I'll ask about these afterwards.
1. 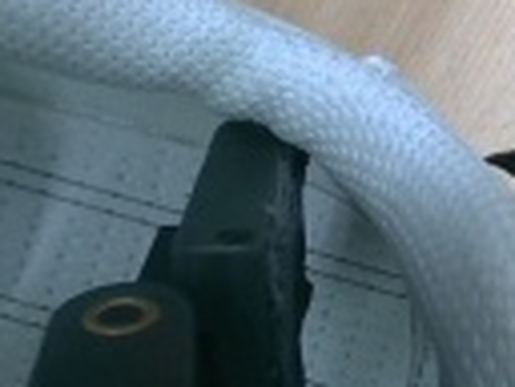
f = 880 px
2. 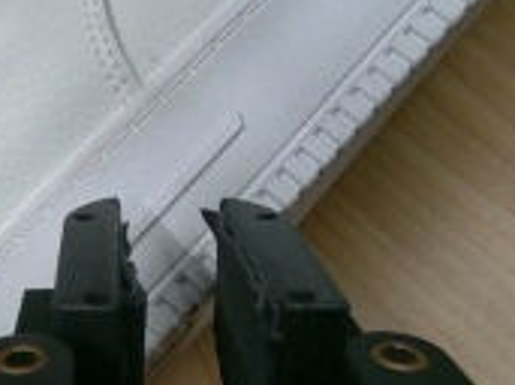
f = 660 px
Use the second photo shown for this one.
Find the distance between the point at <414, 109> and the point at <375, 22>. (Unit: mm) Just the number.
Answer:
98
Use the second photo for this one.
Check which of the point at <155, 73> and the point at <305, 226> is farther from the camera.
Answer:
point at <305, 226>
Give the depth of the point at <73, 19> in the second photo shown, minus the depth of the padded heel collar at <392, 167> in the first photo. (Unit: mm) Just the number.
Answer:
32
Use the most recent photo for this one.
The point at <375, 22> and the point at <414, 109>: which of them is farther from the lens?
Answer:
point at <414, 109>
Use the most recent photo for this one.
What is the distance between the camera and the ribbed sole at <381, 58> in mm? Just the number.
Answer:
126
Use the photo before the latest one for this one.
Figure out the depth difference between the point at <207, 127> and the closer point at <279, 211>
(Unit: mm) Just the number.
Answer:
55
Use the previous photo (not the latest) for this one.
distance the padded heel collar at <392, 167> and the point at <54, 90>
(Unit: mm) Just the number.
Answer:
80
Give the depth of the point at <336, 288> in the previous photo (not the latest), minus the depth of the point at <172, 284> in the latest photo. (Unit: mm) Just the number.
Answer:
56
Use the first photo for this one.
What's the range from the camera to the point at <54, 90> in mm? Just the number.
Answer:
152
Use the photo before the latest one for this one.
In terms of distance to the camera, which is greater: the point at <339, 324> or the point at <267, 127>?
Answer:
point at <339, 324>
